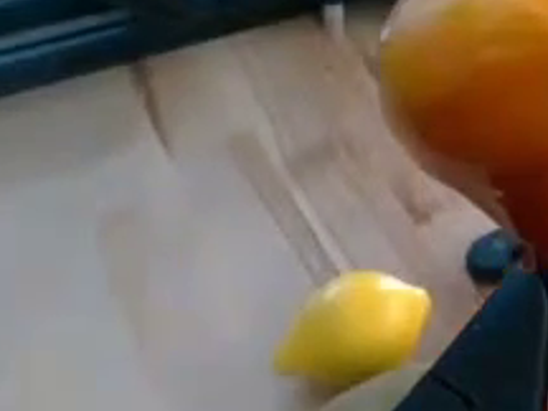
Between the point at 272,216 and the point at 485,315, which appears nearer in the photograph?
the point at 485,315

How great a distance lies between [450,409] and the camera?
0.219 ft

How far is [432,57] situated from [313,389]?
10.15 inches

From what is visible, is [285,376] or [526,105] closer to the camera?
[526,105]

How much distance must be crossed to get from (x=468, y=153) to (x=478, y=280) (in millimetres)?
277

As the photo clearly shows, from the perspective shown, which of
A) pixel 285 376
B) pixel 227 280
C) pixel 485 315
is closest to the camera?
pixel 485 315

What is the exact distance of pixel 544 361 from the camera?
75 mm

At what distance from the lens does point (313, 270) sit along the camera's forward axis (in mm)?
377

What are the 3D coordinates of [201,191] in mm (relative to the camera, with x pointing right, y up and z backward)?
(-32, 7, -414)

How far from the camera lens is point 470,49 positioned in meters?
0.092

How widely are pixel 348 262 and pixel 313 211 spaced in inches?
1.40

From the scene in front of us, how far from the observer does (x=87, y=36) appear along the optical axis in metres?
0.477

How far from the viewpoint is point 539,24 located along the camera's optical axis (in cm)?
8.9

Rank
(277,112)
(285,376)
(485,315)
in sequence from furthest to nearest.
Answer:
(277,112), (285,376), (485,315)

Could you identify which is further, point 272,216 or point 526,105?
point 272,216

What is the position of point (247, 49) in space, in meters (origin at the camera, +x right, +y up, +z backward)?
(-0.013, 0.090, -0.486)

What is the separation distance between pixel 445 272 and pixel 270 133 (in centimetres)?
12.5

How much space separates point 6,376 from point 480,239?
0.655ft

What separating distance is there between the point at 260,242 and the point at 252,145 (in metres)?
0.064

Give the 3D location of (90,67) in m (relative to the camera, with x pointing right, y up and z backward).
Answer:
(-0.096, 0.076, -0.480)

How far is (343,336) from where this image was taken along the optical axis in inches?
12.19

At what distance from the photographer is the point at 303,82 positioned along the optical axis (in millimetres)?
464

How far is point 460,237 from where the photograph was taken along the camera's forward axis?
0.380 m
